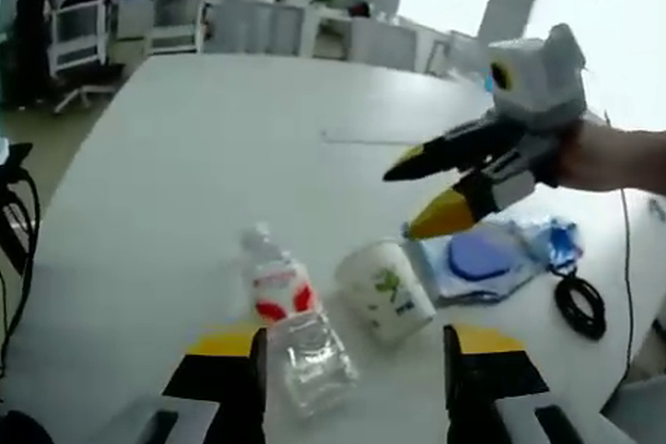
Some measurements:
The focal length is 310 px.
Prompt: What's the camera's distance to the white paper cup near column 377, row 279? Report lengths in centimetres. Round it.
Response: 25

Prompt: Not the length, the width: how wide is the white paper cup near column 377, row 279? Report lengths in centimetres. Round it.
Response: 6

